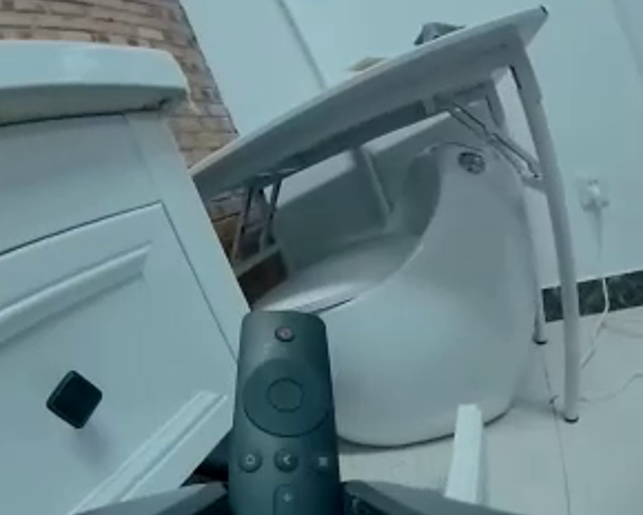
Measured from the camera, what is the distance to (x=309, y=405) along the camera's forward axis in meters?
0.105

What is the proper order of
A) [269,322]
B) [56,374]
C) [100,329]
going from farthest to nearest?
[100,329], [56,374], [269,322]

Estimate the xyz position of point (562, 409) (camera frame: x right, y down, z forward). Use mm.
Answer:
(513, 294, 592)

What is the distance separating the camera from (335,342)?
1.961 ft

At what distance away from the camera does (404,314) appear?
1.878 ft

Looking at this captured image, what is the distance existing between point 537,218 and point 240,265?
821 mm

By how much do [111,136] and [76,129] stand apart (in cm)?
3.3

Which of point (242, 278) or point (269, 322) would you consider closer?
point (269, 322)

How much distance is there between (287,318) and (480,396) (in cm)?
64.1

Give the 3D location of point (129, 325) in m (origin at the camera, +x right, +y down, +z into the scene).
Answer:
(-0.146, 0.049, 0.226)

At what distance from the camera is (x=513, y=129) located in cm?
88.3

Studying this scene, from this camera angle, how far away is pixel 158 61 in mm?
285

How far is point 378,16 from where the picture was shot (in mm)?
934

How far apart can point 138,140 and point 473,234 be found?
1.701ft

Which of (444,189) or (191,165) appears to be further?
(191,165)

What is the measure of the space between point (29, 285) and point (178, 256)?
13.3 centimetres

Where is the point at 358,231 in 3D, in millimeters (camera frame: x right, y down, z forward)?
(118, -83, 1094)

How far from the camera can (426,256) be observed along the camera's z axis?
0.570m

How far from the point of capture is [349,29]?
973 mm

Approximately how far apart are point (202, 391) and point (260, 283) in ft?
2.441

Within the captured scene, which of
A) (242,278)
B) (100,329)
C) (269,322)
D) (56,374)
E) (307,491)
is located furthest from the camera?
(242,278)

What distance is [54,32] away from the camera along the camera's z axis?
65.7cm

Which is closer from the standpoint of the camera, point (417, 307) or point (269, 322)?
point (269, 322)
